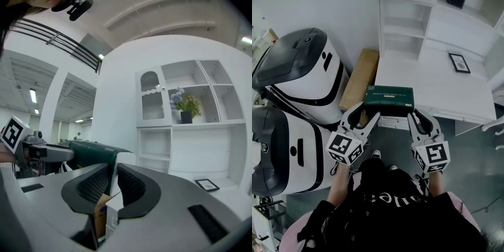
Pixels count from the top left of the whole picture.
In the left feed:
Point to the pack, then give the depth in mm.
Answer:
[91, 150], 117 mm

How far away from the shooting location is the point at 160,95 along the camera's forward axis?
23.67 inches

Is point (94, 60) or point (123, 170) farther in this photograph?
point (94, 60)

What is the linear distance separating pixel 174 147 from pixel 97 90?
1.834m

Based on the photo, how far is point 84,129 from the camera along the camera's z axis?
17.167 ft

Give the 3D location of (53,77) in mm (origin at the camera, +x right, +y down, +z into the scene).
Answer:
(-1550, -1101, 985)

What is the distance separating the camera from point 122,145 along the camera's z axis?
1008mm

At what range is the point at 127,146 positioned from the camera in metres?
0.964

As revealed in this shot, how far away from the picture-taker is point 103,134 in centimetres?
123.7

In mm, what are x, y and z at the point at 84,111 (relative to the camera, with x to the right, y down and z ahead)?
(-2244, -792, 3553)

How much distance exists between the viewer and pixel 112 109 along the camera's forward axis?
121.7cm

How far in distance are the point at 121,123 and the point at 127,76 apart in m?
0.832

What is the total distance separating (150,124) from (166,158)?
0.298 meters

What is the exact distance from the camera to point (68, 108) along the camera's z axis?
3.141 m

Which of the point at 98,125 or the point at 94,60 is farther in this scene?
the point at 94,60

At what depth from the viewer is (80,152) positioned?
124 mm

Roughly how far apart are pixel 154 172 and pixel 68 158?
0.526 ft

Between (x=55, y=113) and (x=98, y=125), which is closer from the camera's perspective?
(x=98, y=125)
